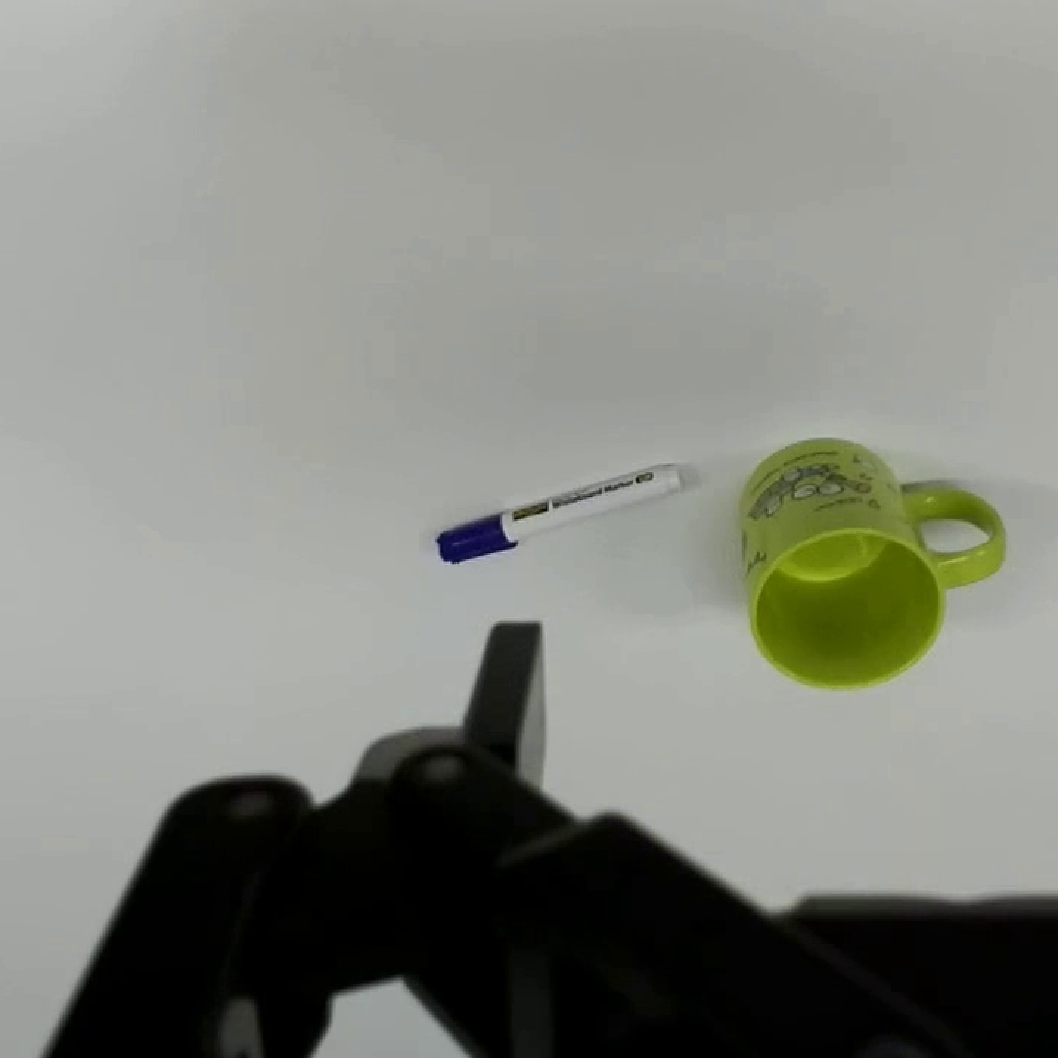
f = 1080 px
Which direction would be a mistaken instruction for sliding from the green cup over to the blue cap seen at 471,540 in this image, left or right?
right

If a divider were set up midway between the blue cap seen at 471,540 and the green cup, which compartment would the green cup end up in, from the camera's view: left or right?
right

